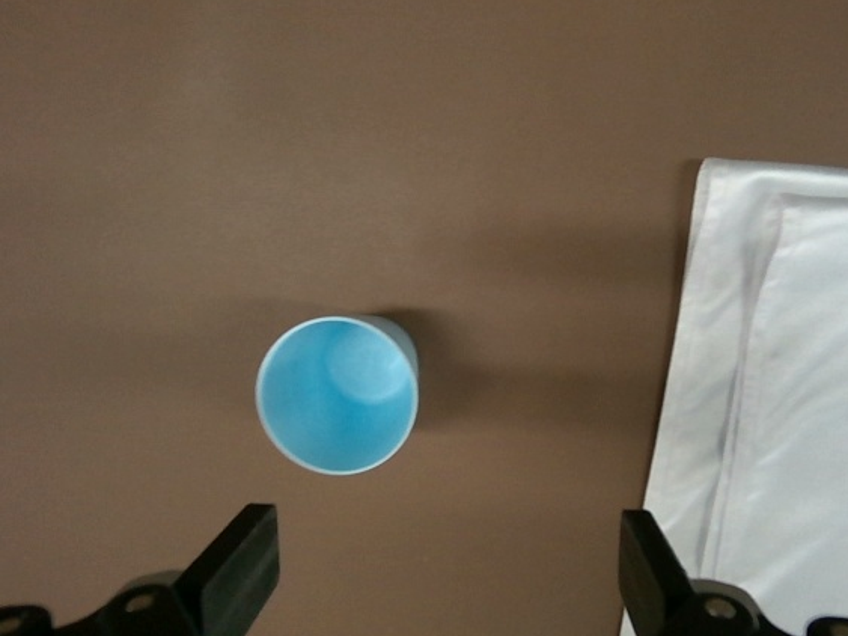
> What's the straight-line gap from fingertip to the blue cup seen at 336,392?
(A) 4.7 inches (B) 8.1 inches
(B)
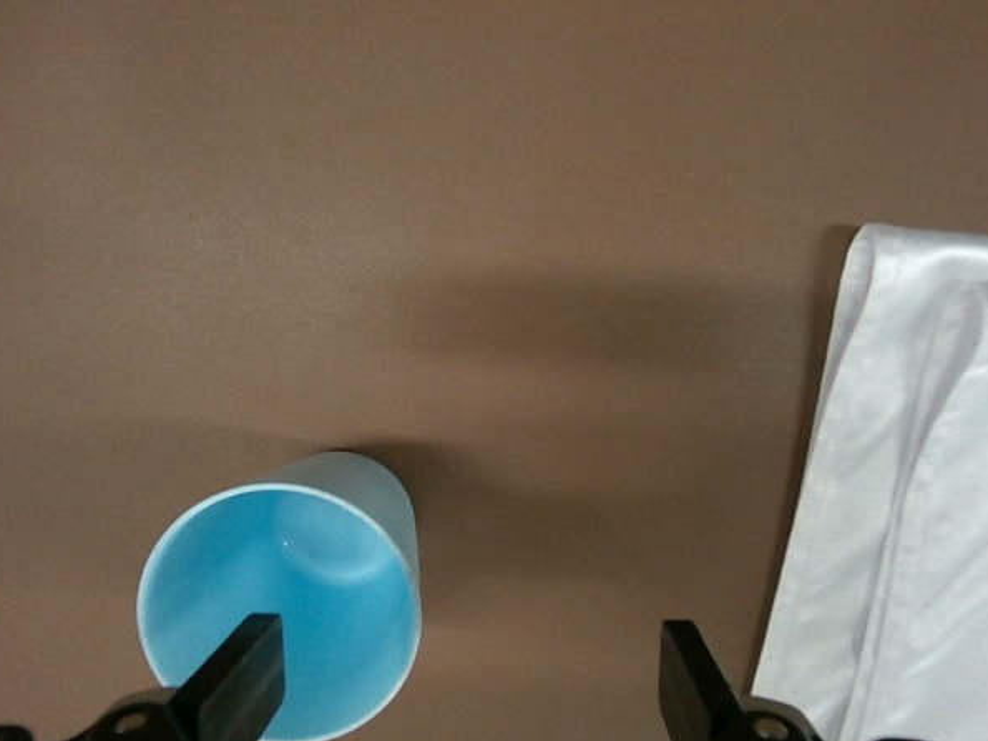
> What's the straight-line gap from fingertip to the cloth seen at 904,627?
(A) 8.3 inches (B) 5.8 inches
(A)
